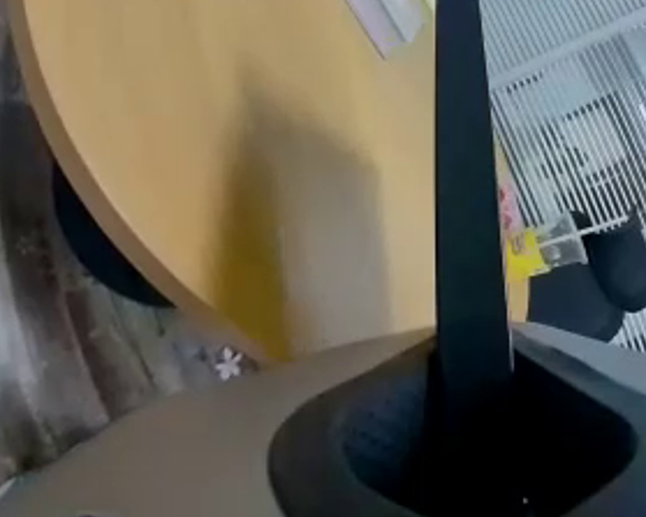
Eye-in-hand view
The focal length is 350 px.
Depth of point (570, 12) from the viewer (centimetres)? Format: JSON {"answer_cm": 65.3}
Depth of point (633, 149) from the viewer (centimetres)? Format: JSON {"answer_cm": 68.4}
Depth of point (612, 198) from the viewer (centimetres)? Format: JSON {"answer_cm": 76.4}
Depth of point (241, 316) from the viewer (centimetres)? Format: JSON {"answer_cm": 17.6}
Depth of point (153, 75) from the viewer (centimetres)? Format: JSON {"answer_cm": 16.2}
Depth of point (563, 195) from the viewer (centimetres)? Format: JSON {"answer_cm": 85.1}
